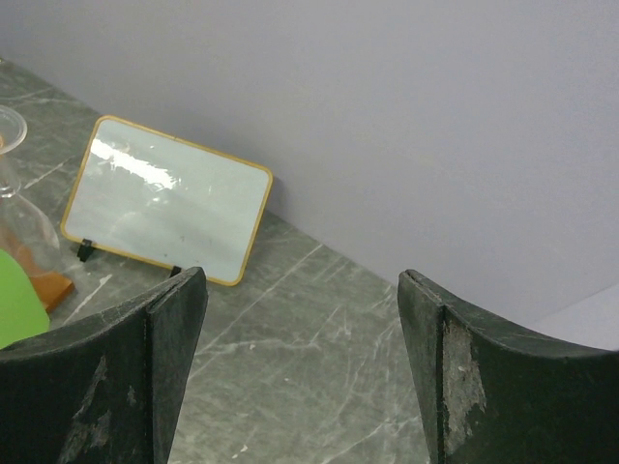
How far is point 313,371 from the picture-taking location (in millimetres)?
628

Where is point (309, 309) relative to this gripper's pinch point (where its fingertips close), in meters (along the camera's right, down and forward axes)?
(-0.011, 0.128, 0.537)

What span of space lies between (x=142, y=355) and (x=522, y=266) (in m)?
0.621

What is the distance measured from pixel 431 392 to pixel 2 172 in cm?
41.8

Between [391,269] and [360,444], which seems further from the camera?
[391,269]

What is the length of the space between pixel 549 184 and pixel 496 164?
70mm

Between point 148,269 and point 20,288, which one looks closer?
point 20,288

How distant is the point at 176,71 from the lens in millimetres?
629

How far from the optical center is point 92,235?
60.9cm

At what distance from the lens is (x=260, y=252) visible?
72.2 centimetres

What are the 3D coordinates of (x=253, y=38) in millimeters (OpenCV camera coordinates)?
(-88, -268, 530)

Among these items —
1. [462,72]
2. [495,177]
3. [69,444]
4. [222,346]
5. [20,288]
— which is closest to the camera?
[69,444]

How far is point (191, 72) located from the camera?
0.619 m

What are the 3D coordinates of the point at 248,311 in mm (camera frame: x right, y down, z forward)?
(-118, 141, 651)

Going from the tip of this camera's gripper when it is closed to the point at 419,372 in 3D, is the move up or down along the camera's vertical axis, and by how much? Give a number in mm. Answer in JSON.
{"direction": "down", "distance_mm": 29}

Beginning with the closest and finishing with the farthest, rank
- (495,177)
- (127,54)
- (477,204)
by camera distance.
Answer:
1. (495,177)
2. (477,204)
3. (127,54)

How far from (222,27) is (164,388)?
0.555 metres

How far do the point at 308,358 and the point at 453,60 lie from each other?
490 mm

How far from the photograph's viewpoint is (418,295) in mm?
123

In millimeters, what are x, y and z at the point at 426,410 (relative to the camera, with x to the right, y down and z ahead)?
(33, 55, 115)

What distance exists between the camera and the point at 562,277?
57.3 cm

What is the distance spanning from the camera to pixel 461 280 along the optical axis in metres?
0.677

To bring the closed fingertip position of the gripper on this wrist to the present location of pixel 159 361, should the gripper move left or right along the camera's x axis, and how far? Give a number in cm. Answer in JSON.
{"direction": "left", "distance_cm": 3.8}

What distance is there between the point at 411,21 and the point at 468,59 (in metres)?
0.079

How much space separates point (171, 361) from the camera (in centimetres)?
10.9

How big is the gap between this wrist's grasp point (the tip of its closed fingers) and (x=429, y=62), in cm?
40.0

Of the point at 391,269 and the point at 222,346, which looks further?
the point at 391,269
